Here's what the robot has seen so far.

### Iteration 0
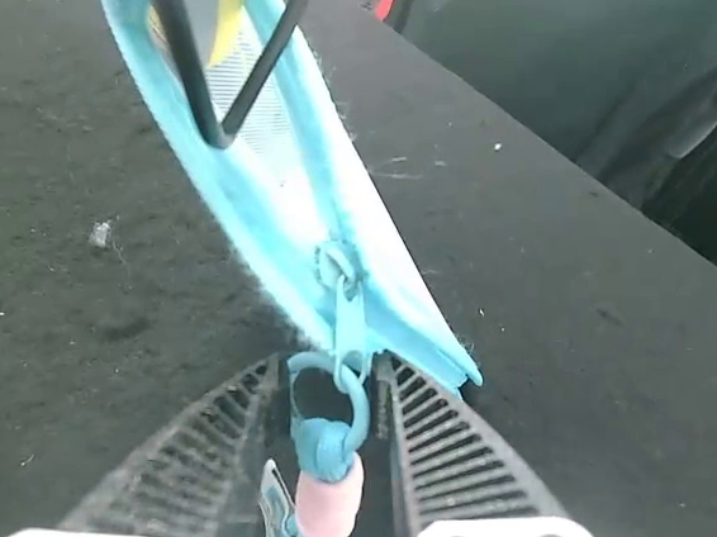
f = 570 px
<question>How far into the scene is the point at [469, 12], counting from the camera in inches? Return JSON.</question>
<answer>{"estimate_in": 32.2}</answer>
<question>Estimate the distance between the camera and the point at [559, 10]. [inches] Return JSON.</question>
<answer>{"estimate_in": 29.2}</answer>
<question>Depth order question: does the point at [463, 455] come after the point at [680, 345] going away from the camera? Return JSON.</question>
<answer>{"estimate": false}</answer>

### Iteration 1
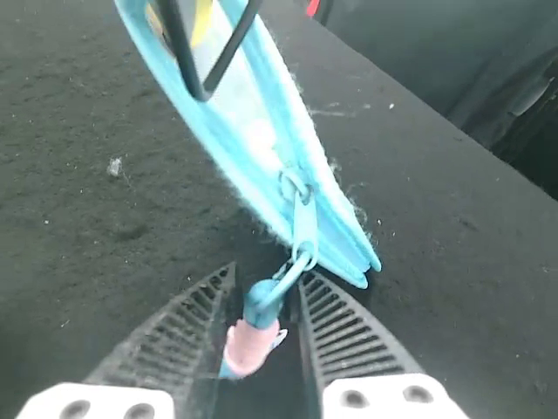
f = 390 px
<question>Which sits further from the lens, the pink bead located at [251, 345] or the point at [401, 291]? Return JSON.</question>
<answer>{"estimate": "point at [401, 291]"}</answer>

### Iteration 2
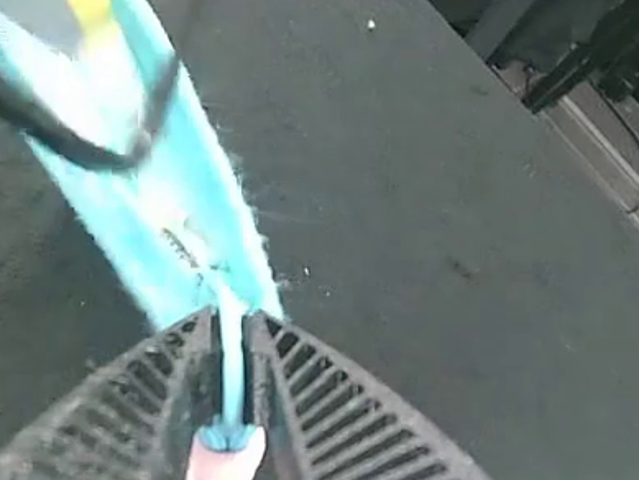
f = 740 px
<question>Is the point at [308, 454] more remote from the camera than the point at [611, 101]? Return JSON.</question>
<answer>{"estimate": false}</answer>
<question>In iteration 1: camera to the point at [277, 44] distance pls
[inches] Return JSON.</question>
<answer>{"estimate_in": 17.9}</answer>
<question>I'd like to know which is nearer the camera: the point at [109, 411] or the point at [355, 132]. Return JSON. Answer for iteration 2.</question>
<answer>{"estimate": "point at [109, 411]"}</answer>
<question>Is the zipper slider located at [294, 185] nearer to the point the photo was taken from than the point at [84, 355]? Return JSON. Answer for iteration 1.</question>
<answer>{"estimate": true}</answer>
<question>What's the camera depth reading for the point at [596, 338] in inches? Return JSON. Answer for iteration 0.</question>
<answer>{"estimate_in": 13.2}</answer>
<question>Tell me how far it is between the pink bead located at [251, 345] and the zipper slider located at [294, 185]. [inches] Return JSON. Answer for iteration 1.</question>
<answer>{"estimate_in": 2.7}</answer>
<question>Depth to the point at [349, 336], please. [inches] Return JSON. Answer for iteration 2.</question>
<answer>{"estimate_in": 14.1}</answer>
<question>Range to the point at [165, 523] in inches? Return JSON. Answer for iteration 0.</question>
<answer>{"estimate_in": 3.4}</answer>
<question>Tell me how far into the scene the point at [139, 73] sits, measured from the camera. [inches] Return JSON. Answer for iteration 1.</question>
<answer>{"estimate_in": 14.2}</answer>
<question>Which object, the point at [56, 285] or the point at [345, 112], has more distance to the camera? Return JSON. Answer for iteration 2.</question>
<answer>{"estimate": "point at [345, 112]"}</answer>
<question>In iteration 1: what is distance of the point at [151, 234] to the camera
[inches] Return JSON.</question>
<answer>{"estimate_in": 10.2}</answer>
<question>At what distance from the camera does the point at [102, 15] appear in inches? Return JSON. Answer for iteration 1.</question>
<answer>{"estimate_in": 15.8}</answer>
